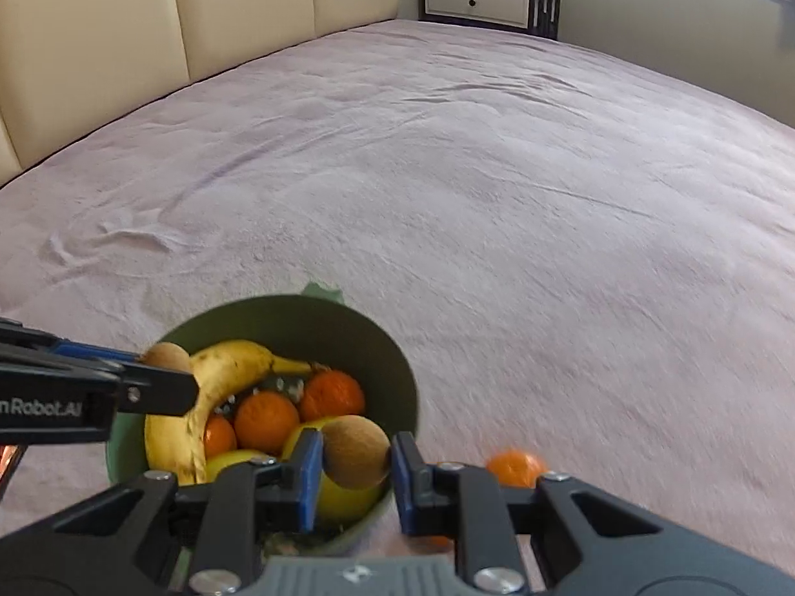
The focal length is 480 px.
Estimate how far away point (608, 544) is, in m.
0.063
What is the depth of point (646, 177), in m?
0.598
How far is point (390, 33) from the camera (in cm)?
125.8
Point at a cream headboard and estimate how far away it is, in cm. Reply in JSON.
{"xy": [40, 29], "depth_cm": 65.0}
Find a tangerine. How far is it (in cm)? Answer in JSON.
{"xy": [330, 393], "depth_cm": 32.6}
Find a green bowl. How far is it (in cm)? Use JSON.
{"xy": [316, 329], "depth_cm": 34.3}
